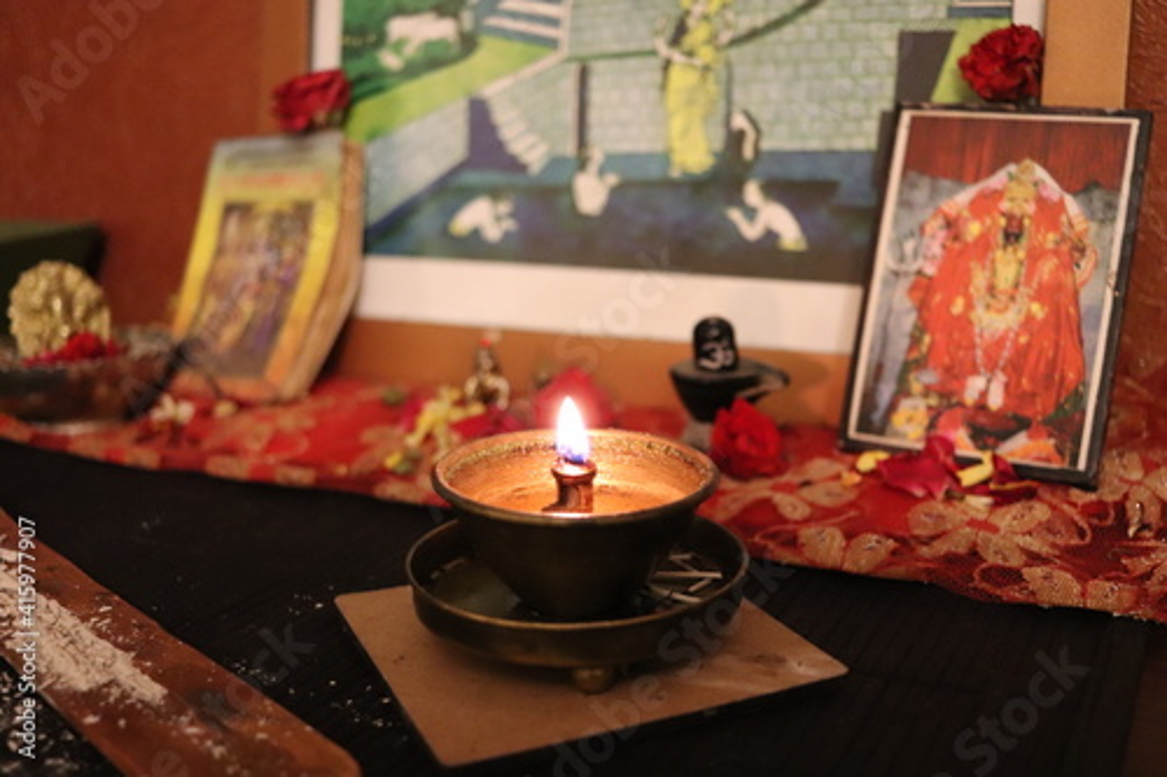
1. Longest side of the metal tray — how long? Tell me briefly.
Somewhere around 11.3 centimeters.
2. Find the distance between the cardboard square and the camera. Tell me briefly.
I'd estimate 57.7 centimeters.
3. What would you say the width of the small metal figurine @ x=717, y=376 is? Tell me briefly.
Close to 5.9 centimeters.
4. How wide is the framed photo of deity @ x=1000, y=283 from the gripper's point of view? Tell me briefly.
Probably around 12.0 centimeters.
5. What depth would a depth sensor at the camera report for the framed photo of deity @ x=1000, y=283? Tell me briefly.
I'd estimate 79.9 centimeters.
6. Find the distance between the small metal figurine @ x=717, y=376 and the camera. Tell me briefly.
About 80.4 centimeters.
